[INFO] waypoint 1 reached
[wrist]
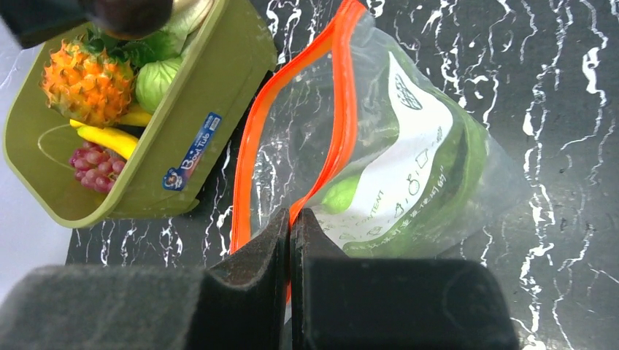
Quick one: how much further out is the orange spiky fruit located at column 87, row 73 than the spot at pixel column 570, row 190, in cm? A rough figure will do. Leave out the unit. 6
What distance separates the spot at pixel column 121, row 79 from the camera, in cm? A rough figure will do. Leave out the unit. 41
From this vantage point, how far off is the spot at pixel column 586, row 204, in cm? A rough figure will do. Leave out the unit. 32
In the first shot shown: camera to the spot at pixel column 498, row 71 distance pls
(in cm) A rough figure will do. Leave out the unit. 38
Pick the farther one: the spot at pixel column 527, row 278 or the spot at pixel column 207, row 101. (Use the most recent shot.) spot at pixel column 207, row 101
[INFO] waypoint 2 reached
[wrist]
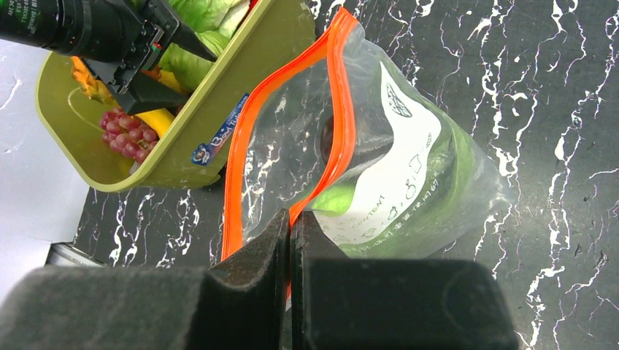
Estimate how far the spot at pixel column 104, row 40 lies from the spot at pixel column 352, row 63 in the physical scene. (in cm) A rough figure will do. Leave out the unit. 25
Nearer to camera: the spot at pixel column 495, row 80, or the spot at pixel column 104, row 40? spot at pixel column 104, row 40
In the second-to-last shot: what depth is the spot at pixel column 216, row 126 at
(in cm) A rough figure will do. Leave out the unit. 44
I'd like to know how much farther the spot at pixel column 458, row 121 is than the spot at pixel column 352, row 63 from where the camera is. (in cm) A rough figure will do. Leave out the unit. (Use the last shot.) 23
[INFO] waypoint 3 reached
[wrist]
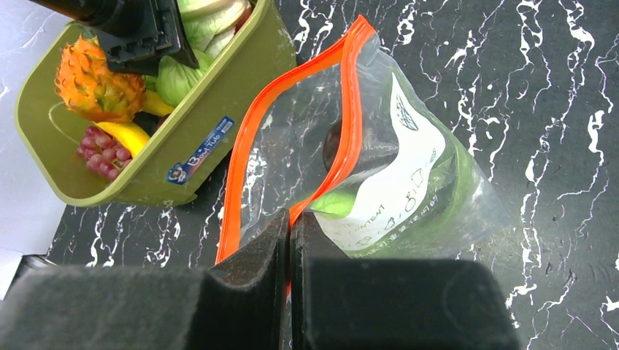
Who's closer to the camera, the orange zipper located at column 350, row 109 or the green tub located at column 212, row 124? orange zipper
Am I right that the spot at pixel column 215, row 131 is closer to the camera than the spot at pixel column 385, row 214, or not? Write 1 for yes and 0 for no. 0
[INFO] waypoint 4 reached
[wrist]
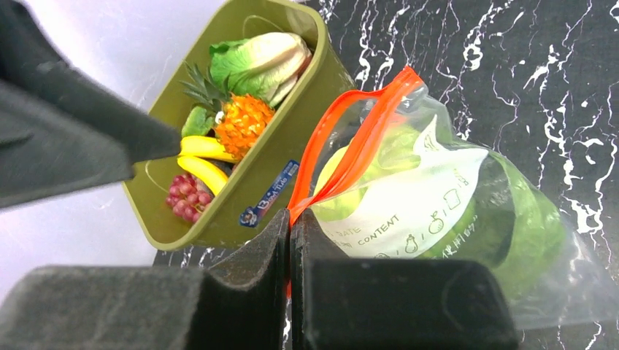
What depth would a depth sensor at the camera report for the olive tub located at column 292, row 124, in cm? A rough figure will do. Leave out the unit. 40
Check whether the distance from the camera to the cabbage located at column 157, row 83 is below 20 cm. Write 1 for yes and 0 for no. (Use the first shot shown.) 0
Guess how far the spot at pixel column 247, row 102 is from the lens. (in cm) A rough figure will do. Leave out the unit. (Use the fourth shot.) 46
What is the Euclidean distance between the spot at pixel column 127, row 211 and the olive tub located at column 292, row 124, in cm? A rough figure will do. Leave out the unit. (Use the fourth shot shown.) 47
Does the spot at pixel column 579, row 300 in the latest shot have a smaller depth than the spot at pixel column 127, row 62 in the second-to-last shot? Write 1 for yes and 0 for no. 1
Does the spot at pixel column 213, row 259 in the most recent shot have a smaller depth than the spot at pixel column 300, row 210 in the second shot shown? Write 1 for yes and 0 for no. 0
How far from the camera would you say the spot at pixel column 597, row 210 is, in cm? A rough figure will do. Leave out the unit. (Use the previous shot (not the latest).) 35
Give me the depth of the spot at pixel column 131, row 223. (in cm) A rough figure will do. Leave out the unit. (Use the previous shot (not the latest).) 56
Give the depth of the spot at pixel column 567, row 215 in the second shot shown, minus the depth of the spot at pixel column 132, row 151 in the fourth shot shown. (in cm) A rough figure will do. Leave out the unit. 17
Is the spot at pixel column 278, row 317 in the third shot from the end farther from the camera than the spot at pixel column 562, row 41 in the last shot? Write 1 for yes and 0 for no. 0
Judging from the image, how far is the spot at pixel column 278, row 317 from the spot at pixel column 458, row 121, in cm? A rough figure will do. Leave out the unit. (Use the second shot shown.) 38
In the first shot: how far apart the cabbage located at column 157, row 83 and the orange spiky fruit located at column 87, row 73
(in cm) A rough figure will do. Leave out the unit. 8
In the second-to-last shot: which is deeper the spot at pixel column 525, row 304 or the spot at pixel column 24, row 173 spot at pixel column 24, row 173
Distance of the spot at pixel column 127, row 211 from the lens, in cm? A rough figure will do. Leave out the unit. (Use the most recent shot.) 66
